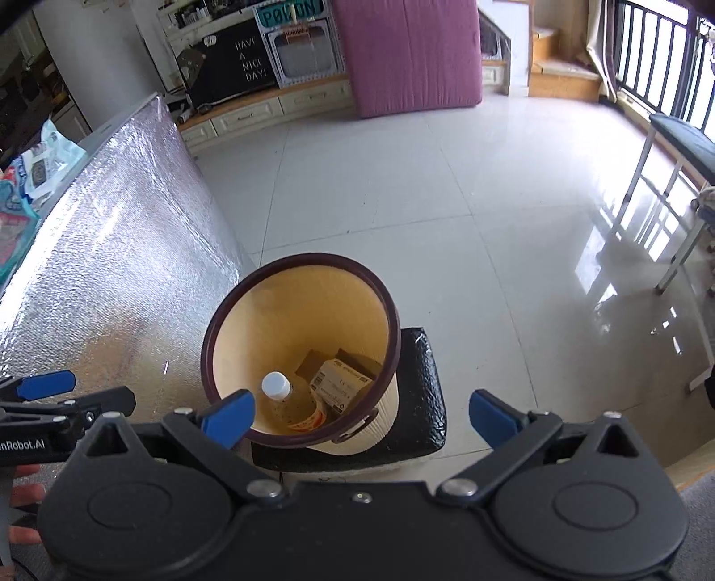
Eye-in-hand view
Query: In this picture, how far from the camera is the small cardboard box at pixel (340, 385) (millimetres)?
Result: 503 mm
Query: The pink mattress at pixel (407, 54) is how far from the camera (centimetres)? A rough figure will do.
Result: 131 cm
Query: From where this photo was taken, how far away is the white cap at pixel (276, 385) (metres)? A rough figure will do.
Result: 0.38 m
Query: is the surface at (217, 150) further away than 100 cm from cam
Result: yes
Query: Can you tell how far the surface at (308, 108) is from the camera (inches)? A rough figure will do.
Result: 69 in
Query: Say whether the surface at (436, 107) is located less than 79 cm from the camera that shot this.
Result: no
